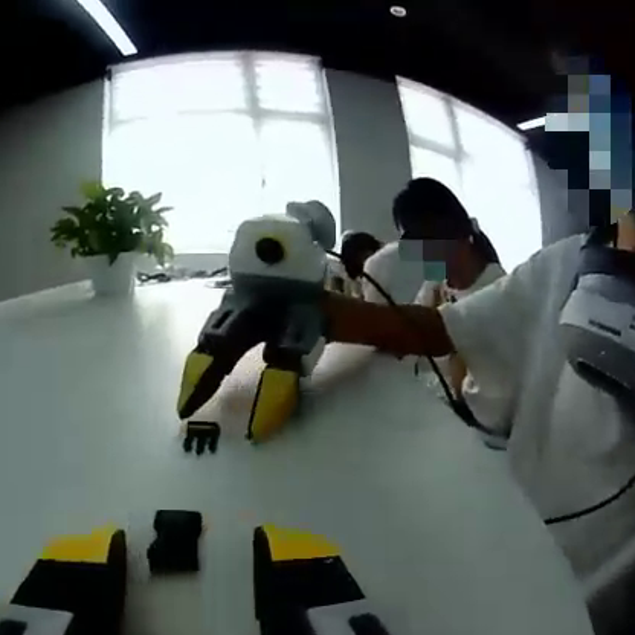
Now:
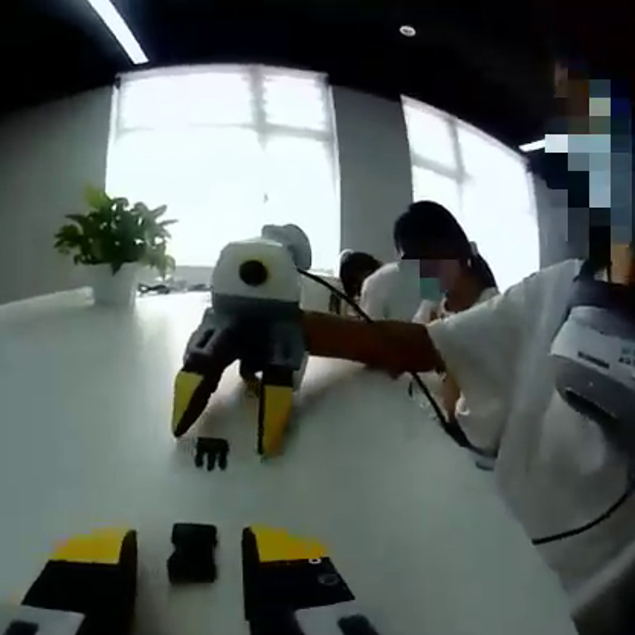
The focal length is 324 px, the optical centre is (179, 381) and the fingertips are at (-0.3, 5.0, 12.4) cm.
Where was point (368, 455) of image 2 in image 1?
[376, 440]
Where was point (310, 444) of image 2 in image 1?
[318, 432]
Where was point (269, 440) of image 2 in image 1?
[260, 425]
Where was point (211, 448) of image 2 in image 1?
[201, 432]
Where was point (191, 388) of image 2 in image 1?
[199, 371]
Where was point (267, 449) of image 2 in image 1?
[257, 433]
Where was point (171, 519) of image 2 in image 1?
[156, 507]
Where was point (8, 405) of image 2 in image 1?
[3, 399]
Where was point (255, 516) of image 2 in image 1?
[260, 508]
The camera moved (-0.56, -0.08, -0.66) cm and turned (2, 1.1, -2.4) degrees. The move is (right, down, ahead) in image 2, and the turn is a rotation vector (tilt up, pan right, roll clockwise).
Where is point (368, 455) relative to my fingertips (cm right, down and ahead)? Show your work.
Same point in image 1: (376, 440)
Lens distortion: too large to triangulate
Estimated depth ≈ 19.3 cm
Right of the camera ≈ 13.1 cm
Down from the camera ≈ 5.2 cm
Offset = (right, down, depth) - fingertips = (13.1, 5.2, 19.3) - (-0.3, 5.0, 12.4) = (13.4, 0.2, 6.9) cm
Is that point where the fingertips would close? no
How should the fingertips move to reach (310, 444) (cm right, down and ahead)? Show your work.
Same point in image 1: (318, 432)
Lens distortion: small
With the camera's turn undone = (318, 432) rotated by (-2, -1.1, 2.4) degrees = (309, 449)
Parallax in y = 449 - 444 = 5 px, too small to triangulate
Estimated depth ≈ 21.0 cm
Right of the camera ≈ 9.1 cm
Down from the camera ≈ 4.4 cm
Offset = (right, down, depth) - fingertips = (9.1, 4.4, 21.0) - (-0.3, 5.0, 12.4) = (9.4, -0.6, 8.6) cm
Is that point where the fingertips would close? no
